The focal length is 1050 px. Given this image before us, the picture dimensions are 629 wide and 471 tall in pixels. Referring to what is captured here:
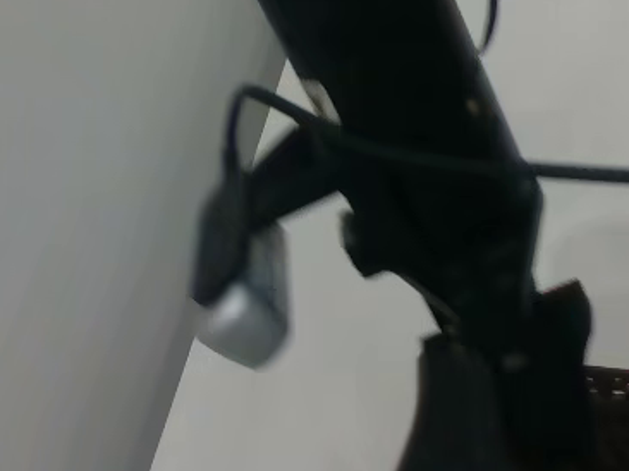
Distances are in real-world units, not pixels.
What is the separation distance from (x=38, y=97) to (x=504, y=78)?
0.337 metres

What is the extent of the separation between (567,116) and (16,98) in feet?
1.262

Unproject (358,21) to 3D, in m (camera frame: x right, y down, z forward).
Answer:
(0.013, -0.065, 0.314)

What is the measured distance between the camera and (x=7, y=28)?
0.733m

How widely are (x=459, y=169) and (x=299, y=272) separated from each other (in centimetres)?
44.3

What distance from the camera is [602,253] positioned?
65.9 cm

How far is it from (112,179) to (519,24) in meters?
0.335

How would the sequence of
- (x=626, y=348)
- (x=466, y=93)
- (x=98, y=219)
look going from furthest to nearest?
(x=98, y=219) > (x=626, y=348) > (x=466, y=93)

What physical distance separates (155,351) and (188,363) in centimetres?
8.3

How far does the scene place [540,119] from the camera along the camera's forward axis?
2.376 ft

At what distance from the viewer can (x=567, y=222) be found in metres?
0.680

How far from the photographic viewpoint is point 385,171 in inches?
13.98

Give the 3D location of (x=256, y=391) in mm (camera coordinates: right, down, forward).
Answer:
(-41, 112, 761)

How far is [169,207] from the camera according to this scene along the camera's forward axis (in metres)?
0.889

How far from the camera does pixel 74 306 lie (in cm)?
80.6

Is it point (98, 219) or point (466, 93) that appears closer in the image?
point (466, 93)

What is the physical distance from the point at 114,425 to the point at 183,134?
0.810 ft

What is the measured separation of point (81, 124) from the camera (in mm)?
801

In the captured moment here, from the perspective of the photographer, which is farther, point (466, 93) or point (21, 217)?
point (21, 217)

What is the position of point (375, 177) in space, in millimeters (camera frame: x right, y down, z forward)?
(21, -20, 358)

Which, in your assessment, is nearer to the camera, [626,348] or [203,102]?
[626,348]

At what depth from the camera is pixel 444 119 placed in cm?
34.2

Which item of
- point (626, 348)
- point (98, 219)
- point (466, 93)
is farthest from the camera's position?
point (98, 219)
